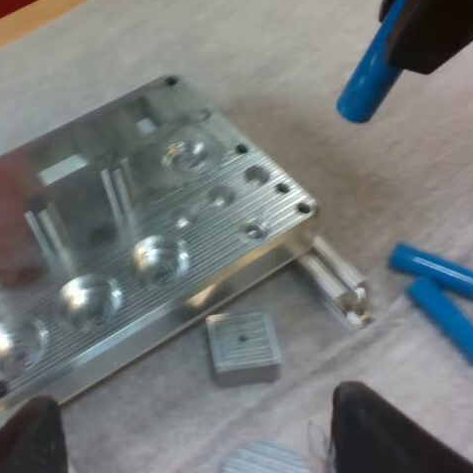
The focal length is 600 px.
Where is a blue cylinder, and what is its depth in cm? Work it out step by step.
Position in the image: (438, 308)
Endpoints: (441, 329), (461, 311)
Span in the image = sqrt((461 - 441)^2 + (329 - 311)^2) = 27 px
True span ≈ 1.7 cm
Depth = focal length * true span / span in the image = 600 * 1.7 / 27 = 37.8 cm
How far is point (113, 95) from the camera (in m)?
0.568
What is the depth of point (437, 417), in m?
0.372
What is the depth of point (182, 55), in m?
0.594
